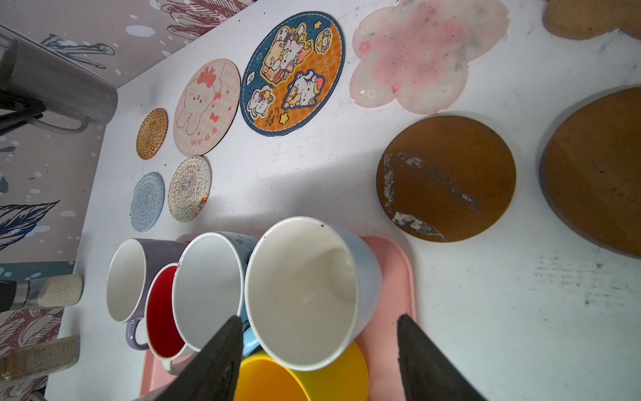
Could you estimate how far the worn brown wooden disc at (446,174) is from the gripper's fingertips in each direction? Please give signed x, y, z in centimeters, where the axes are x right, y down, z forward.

(11.3, -7.0, 10.5)

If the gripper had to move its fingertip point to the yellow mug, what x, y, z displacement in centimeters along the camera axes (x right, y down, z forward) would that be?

(-0.8, 4.9, 3.5)

